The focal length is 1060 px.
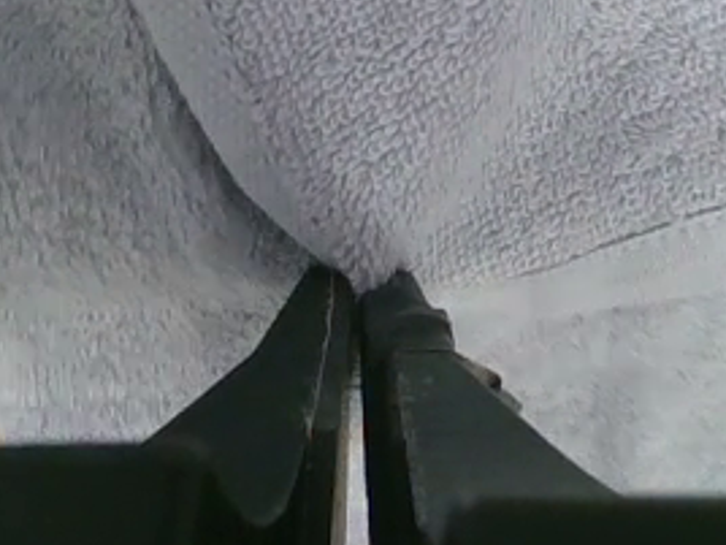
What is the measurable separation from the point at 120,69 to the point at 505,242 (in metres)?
0.059

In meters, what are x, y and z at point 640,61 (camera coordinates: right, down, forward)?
(0.038, -0.029, 0.144)

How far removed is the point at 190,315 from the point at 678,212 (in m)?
0.073

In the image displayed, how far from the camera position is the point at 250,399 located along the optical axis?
0.315ft

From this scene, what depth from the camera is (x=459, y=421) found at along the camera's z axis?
0.092 m

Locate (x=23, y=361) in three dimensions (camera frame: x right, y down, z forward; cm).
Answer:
(-5.0, 1.3, 15.8)

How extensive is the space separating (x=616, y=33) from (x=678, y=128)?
0.018 meters

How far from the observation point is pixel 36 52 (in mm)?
134

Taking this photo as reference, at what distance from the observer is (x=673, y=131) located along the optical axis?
0.150m

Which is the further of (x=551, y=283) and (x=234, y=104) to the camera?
(x=551, y=283)

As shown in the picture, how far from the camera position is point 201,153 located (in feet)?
0.470

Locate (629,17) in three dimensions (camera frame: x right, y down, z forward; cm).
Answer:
(3.6, -3.4, 14.0)

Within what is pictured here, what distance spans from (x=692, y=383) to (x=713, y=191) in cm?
4.0

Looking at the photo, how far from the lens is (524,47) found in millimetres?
141

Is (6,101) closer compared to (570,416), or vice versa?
(6,101)

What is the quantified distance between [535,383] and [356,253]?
45 mm

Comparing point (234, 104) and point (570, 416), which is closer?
point (234, 104)

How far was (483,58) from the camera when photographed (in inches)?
5.53

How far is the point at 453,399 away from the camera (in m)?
0.096

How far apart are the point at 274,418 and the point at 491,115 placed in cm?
6.8

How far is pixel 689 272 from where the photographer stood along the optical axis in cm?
16.4
